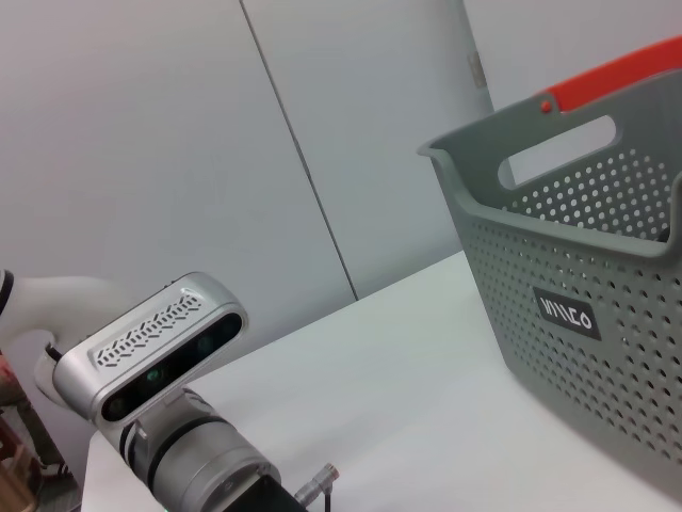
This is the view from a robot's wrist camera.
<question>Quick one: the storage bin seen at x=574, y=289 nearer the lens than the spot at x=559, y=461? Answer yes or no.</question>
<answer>yes</answer>
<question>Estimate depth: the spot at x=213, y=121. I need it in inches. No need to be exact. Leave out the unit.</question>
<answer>31</answer>
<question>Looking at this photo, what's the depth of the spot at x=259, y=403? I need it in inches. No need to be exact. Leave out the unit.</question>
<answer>26</answer>
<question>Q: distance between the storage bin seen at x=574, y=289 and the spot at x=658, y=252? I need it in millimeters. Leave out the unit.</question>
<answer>83</answer>
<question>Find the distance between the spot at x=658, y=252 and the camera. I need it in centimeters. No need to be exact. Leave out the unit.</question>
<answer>26</answer>
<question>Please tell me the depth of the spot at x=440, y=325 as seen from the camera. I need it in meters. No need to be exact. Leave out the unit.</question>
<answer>0.67</answer>
